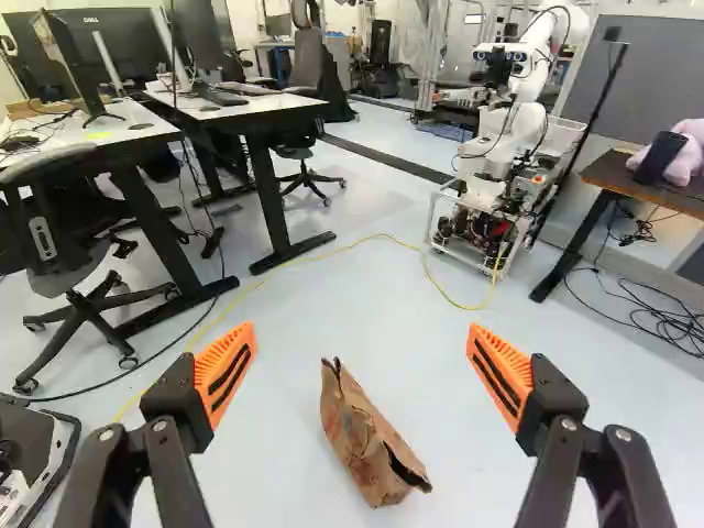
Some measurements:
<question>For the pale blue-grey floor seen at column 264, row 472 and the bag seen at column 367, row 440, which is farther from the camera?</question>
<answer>The pale blue-grey floor.</answer>
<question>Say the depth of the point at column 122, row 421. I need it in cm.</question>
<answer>90.1 centimetres.</answer>
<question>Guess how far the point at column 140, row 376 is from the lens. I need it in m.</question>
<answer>1.026 metres.</answer>
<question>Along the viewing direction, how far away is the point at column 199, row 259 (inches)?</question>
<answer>62.8 inches.</answer>
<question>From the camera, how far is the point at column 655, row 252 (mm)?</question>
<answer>1389 millimetres.</answer>
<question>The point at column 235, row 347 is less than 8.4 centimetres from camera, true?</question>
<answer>No.</answer>
